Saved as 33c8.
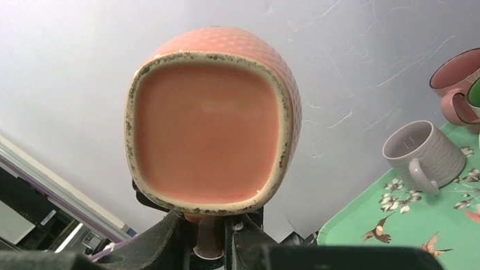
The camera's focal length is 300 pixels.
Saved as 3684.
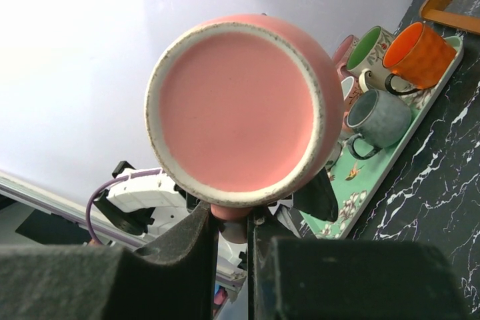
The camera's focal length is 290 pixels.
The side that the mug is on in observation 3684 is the right.
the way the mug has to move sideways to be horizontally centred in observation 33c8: left.
